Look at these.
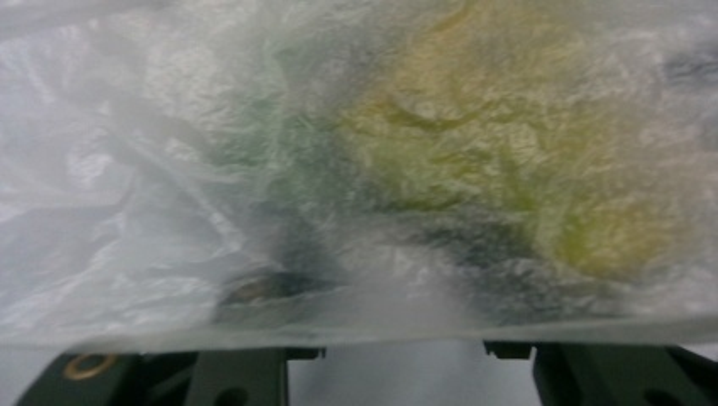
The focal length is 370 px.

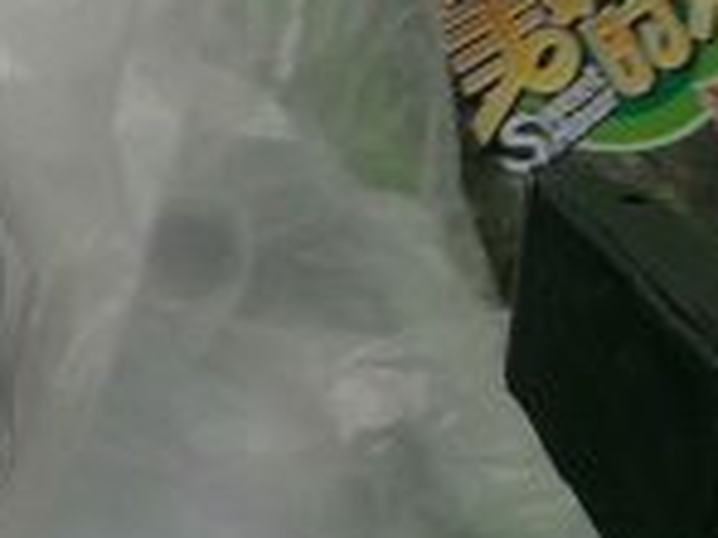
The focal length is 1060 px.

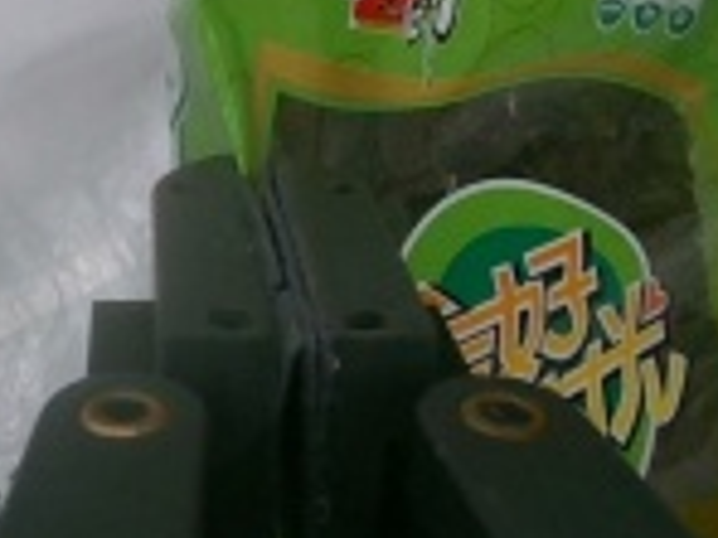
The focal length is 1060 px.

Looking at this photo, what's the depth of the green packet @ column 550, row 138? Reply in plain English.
About 14 cm.
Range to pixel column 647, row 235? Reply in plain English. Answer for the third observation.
Roughly 15 cm.
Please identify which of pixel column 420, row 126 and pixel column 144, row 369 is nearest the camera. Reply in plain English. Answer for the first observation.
I'd say pixel column 144, row 369.
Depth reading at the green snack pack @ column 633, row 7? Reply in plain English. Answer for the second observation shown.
That's 18 cm.
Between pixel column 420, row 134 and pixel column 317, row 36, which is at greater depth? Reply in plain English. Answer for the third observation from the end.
My answer is pixel column 317, row 36.
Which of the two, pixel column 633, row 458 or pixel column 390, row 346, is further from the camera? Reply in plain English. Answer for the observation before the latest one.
Probably pixel column 390, row 346.
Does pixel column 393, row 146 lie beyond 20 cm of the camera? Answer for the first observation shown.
No
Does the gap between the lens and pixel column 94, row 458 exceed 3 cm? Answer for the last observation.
Yes
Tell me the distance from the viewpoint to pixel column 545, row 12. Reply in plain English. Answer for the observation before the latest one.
About 17 cm.
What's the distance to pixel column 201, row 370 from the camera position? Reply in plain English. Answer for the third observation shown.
Looks like 8 cm.
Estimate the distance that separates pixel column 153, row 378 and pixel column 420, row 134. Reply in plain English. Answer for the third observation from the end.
approx 9 cm
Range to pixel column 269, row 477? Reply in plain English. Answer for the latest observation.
Approximately 8 cm.
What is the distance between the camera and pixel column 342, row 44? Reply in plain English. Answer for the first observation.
14 cm.
